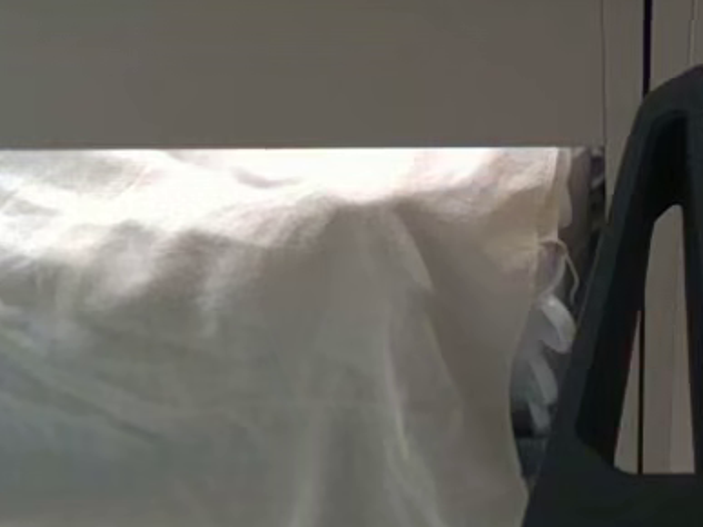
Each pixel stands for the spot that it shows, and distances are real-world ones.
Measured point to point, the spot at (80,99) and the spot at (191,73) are 47 mm apart.
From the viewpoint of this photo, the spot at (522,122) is 464 mm away.
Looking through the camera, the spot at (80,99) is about 486 mm away.
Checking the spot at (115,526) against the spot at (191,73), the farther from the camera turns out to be the spot at (115,526).
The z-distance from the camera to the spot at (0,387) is 826 mm.
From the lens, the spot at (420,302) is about 726 mm away.
